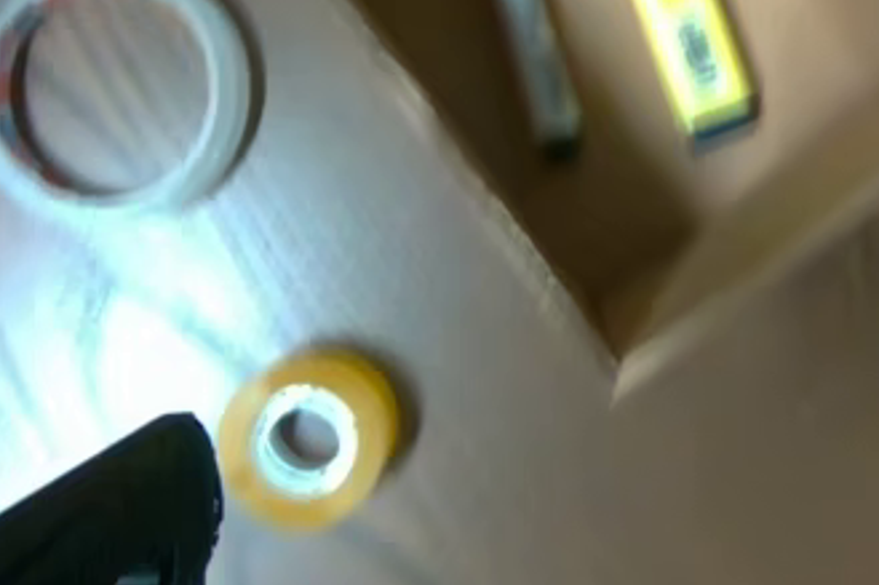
Say the depth of the yellow highlighter. In inches, please.
Roughly 11.4 inches from the viewpoint.

How far laterally do the gripper fingers have to travel to be aligned with the yellow highlighter in inches?
Maybe 1.6 inches right.

